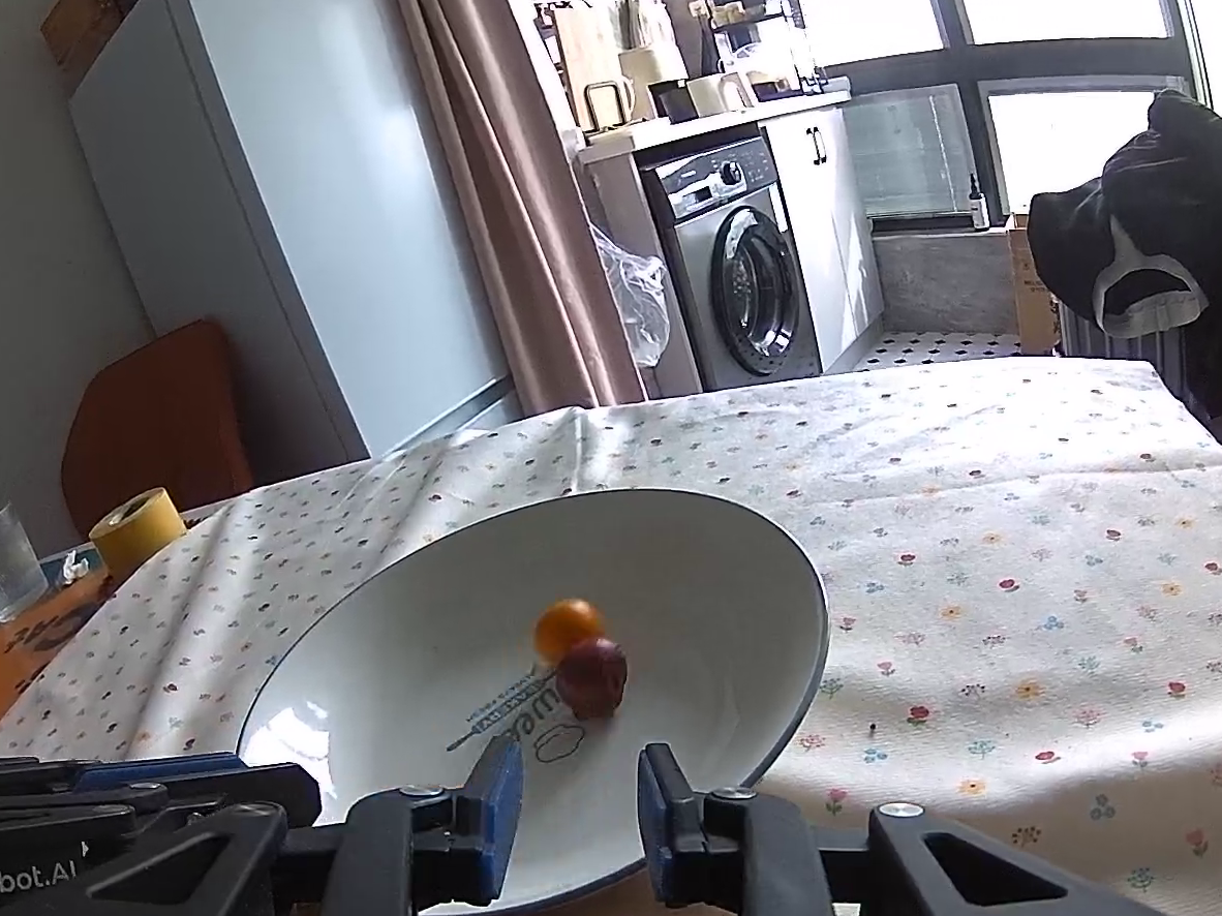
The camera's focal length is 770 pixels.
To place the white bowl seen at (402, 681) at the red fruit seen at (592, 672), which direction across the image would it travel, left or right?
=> right
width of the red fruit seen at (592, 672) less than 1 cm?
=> No.
